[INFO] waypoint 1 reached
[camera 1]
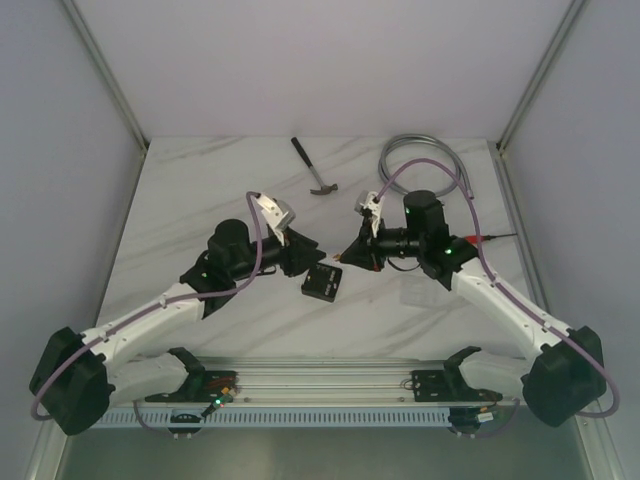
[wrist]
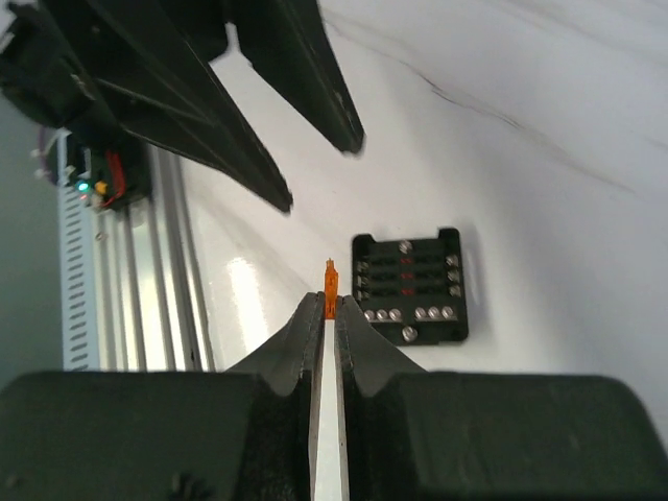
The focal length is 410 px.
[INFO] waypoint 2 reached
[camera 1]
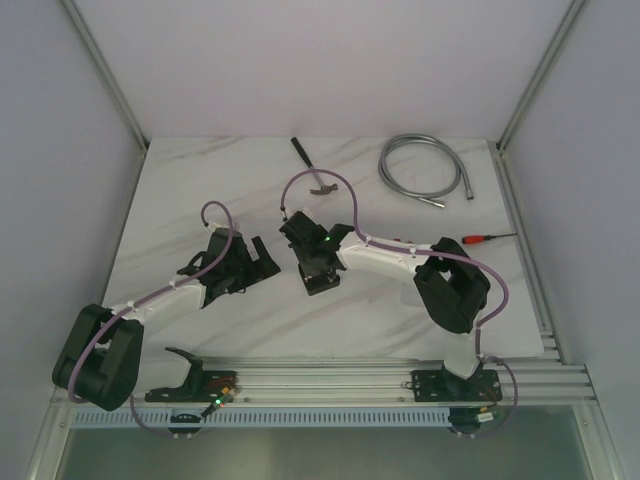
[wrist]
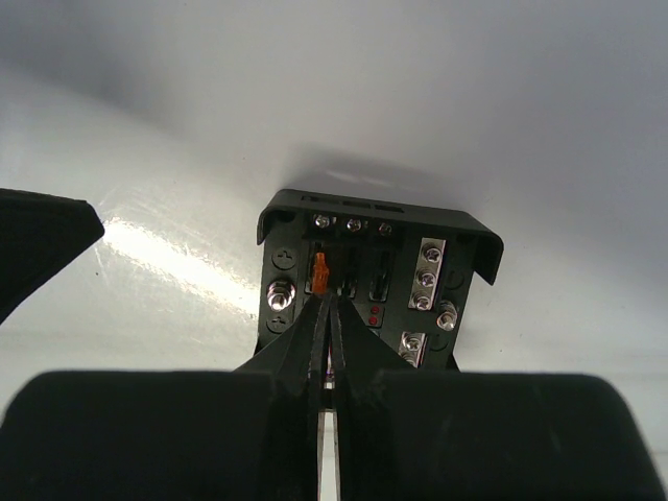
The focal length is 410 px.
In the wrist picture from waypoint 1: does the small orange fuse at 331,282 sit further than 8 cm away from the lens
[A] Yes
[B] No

A

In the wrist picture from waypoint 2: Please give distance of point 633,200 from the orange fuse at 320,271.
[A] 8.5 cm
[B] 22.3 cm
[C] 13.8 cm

C

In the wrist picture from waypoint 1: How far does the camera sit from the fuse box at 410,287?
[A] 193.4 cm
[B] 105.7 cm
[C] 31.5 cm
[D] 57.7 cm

C

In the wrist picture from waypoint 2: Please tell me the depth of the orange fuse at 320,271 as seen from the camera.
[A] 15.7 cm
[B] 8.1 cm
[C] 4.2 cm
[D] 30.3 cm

A

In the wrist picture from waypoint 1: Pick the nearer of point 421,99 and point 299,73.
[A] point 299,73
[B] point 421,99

A

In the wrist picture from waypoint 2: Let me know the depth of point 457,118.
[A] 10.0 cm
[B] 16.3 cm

B

